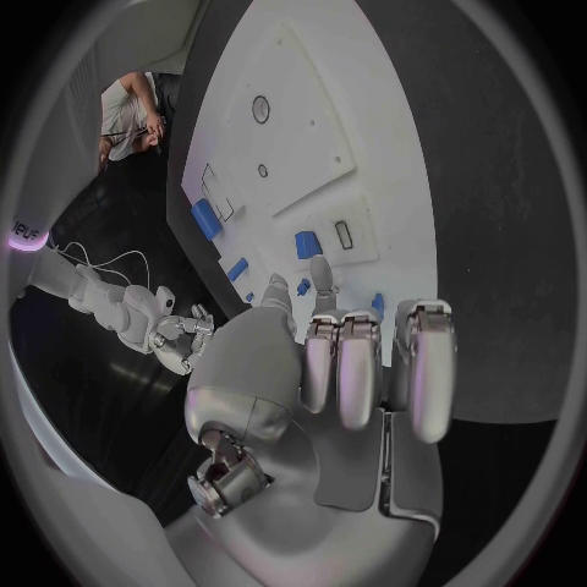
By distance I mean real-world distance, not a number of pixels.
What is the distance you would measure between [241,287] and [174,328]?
16.1cm

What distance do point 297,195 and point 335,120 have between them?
0.066 meters

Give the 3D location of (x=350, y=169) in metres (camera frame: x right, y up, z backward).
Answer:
(0.041, 0.076, -0.109)

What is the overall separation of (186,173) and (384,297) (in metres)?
0.381

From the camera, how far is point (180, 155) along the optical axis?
0.245 metres

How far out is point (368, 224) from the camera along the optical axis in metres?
0.128

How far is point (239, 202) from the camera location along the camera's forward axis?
0.205 m

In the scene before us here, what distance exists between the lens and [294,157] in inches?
5.02

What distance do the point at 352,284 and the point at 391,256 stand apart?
56 millimetres

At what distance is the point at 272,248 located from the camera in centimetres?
23.5

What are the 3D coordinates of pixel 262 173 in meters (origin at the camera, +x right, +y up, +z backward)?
(-0.036, 0.103, -0.157)

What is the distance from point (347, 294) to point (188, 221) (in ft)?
1.473

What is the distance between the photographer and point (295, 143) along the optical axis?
11.9 cm

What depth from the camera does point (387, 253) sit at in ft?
0.452

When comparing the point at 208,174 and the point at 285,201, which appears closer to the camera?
the point at 285,201

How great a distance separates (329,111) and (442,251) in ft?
0.410

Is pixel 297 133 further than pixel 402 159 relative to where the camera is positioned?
Yes

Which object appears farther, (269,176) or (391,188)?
(269,176)

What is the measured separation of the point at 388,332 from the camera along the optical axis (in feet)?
0.619

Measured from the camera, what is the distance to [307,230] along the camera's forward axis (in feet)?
0.551

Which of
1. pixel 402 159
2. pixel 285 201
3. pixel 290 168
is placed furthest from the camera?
pixel 285 201

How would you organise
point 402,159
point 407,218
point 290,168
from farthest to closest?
point 290,168
point 407,218
point 402,159

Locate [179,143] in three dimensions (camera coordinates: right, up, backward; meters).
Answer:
(-0.227, 0.235, -0.225)
